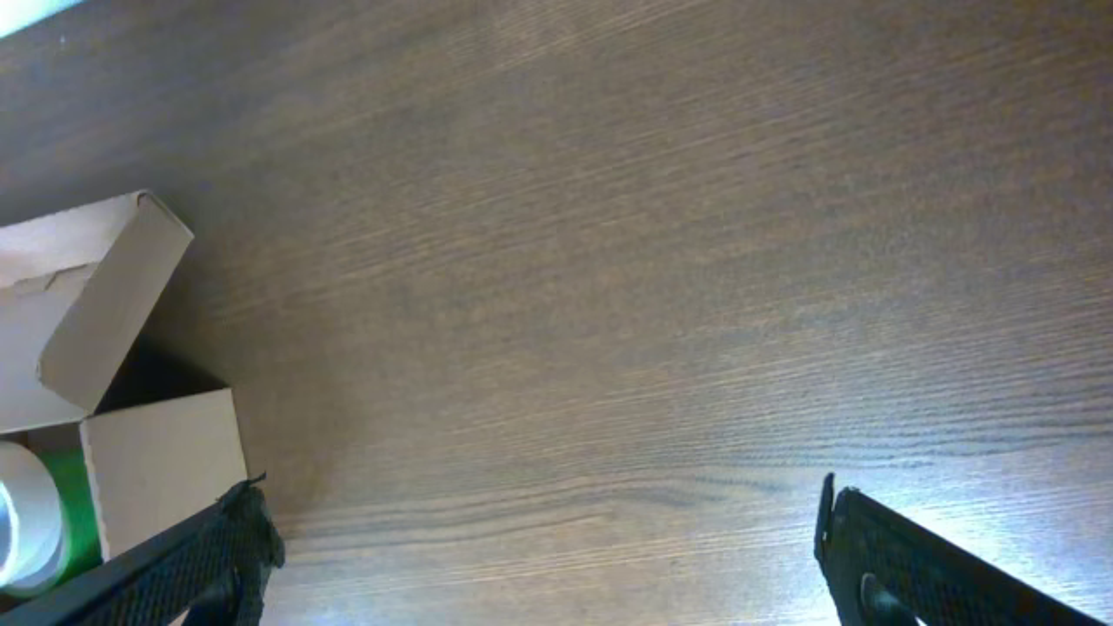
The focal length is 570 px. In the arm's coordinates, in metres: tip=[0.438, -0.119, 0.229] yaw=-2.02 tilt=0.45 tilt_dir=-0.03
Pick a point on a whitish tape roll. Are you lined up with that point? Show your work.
Whitish tape roll: at (32, 557)
Going straight down, the gripper lands at: (632, 364)
Offset right in the image ≈ -0.360 m
Offset up in the image ≈ -0.124 m
Image right, in the arm's axes = (cos(yaw), sin(yaw)) = (cos(-2.02), sin(-2.02)) = (-0.434, -0.901)
Image up, in the arm's axes = (-sin(yaw), cos(yaw)) = (0.901, -0.434)
Move = offset right × image right + offset up × image up = -0.360 × (-0.434, -0.901) + (-0.124) × (0.901, -0.434) = (0.045, 0.378) m
Goal = tip + move = (0.438, -0.119) + (0.045, 0.378) = (0.483, 0.259) m
Length of the move = √(0.045² + 0.378²) = 0.381 m
Lined up (within 0.02 m)? 0.381 ≥ 0.02, so no
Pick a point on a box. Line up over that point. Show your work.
Box: at (75, 332)
Going straight down, the gripper lands at: (632, 364)
Offset right in the image ≈ -0.278 m
Offset up in the image ≈ 0.018 m
Image right, in the arm's axes = (cos(yaw), sin(yaw)) = (cos(-2.02), sin(-2.02)) = (-0.434, -0.901)
Image up, in the arm's axes = (-sin(yaw), cos(yaw)) = (0.901, -0.434)
Move = offset right × image right + offset up × image up = -0.278 × (-0.434, -0.901) + 0.018 × (0.901, -0.434) = (0.137, 0.243) m
Goal = tip + move = (0.438, -0.119) + (0.137, 0.243) = (0.575, 0.124) m
Length of the move = √(0.137² + 0.243²) = 0.279 m
Lined up before the move (within 0.02 m)? 0.279 ≥ 0.02, so no
